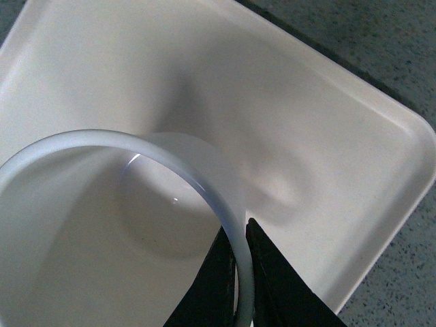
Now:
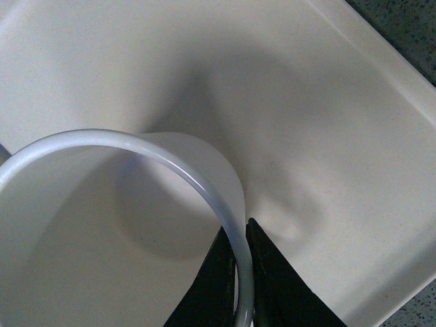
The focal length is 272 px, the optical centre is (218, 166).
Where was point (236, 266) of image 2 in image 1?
on the gripper
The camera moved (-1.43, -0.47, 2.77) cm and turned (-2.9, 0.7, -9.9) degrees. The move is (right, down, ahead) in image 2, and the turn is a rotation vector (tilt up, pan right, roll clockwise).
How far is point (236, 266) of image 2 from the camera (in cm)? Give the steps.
Same point in image 1: it moves with the camera, so can't triangulate
Depth by eye ≈ 7.7 cm
